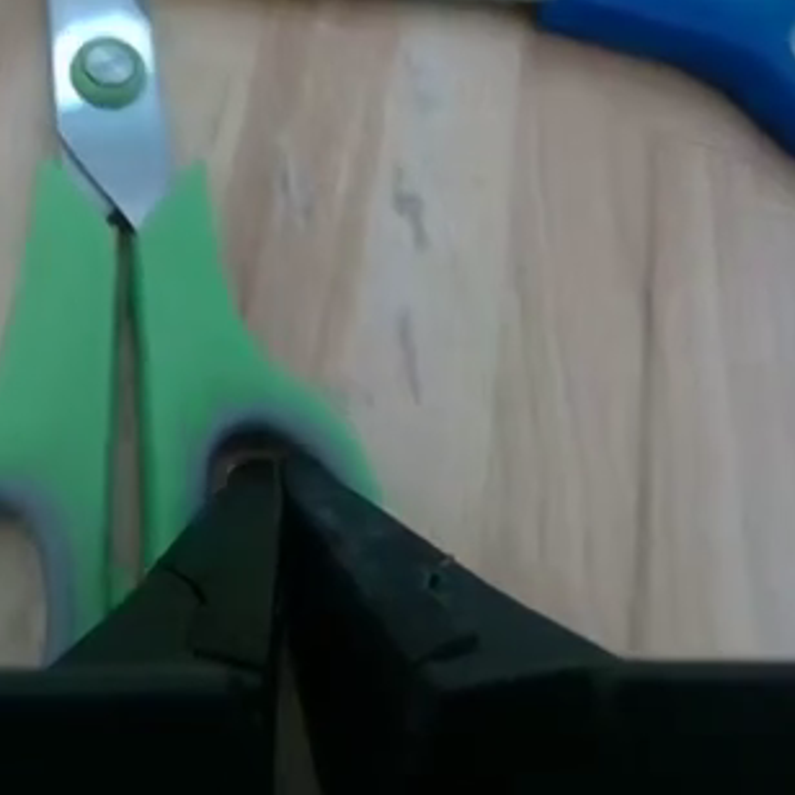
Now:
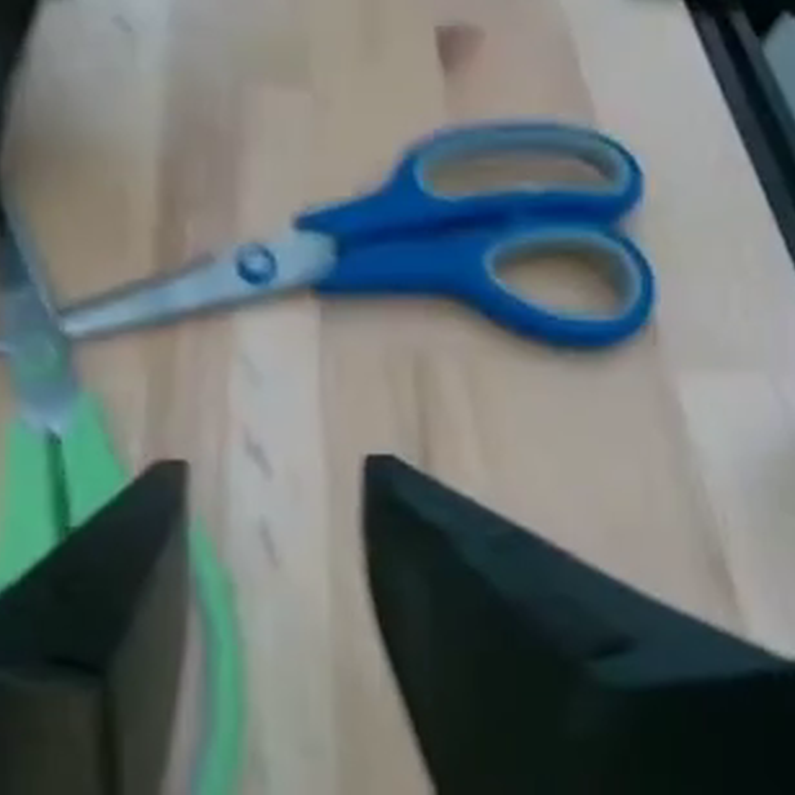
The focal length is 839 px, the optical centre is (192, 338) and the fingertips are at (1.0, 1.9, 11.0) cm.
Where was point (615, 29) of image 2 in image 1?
out of view
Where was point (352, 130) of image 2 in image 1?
out of view
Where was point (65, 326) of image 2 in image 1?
out of view
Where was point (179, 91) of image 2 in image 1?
out of view
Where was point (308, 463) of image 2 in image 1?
[481, 244]
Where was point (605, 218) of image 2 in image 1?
out of view
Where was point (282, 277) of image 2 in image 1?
out of view
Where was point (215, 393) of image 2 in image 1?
[360, 106]
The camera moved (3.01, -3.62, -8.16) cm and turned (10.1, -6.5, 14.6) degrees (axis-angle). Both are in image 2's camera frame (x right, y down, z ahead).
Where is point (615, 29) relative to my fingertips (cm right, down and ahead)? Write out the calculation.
Same point in image 1: out of view, so can't triangulate
Estimated depth ≈ 29.2 cm
Right of the camera ≈ 14.9 cm
Down from the camera ≈ -10.9 cm
From the fingertips = (right, down, depth) − fingertips = (14.9, -10.9, 29.2) − (1.0, 1.9, 11.0) = (13.9, -12.8, 18.2) cm
Would closing now pinch that exact spot? no
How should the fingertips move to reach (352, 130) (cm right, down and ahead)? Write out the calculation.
Same point in image 1: out of view, so can't triangulate
Estimated depth ≈ 26.9 cm
Right of the camera = (x − centre x) × depth ÷ focal length = (352 − 192) × 26.9 ÷ 839 = 5.1 cm
Down from the camera = (y − centre y) × depth ÷ focal length = (130 − 338) × 26.9 ÷ 839 = -6.7 cm
From the fingertips = (right, down, depth) − fingertips = (5.1, -6.7, 26.9) − (1.0, 1.9, 11.0) = (4.1, -8.6, 15.9) cm
Would closing now pinch that exact spot? no
